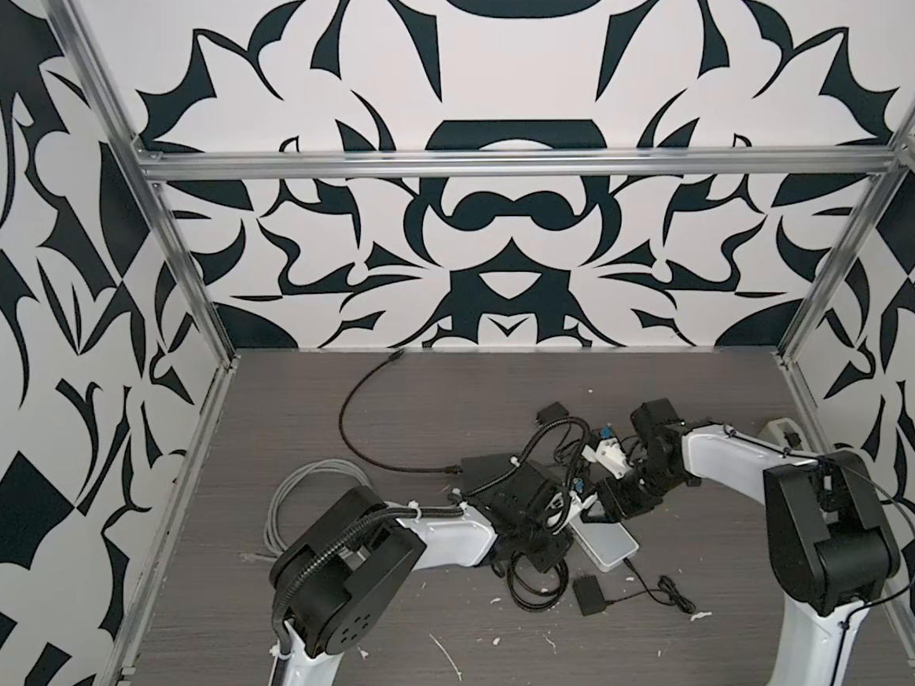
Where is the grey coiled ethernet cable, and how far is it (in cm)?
(286, 484), 101.6 cm
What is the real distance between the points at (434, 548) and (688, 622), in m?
0.481
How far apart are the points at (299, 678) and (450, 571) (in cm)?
39.1
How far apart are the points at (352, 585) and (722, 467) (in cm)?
42.6
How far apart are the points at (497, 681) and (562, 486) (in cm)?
29.2
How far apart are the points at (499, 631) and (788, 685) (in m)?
0.386
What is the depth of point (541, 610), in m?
0.890
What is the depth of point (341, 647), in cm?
53.5
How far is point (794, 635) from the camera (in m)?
0.607
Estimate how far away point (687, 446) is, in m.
0.740
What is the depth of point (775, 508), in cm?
56.2
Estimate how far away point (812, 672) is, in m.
0.601
